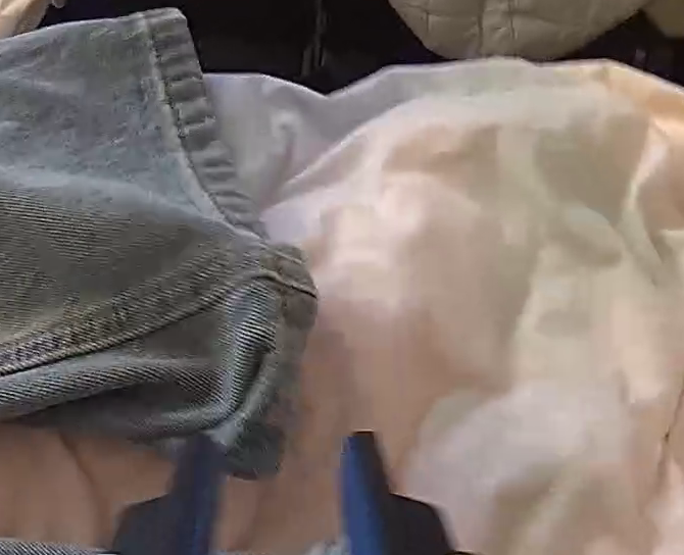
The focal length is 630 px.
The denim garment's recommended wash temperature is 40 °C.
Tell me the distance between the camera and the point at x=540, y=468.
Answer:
approx. 6.7 inches
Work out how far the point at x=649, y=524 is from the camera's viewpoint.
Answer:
approx. 6.6 inches
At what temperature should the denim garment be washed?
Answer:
The denim garment should be washed at 40 °C.
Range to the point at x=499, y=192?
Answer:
approx. 8.8 inches
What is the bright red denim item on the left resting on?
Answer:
The denim is grey-blue, not red; it rests on pale fabric.
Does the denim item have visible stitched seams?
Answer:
Yes, it does.
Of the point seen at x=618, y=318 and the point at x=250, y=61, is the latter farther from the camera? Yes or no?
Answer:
yes
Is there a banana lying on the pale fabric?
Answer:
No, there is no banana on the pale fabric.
